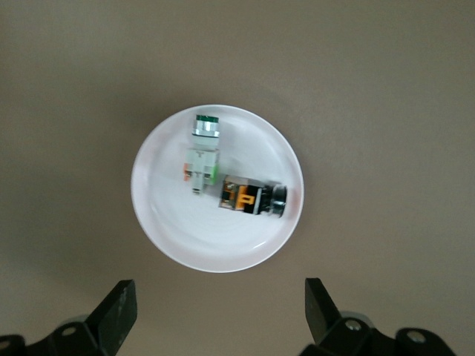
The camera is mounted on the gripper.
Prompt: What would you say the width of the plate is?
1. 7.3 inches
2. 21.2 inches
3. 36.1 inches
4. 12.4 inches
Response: 1

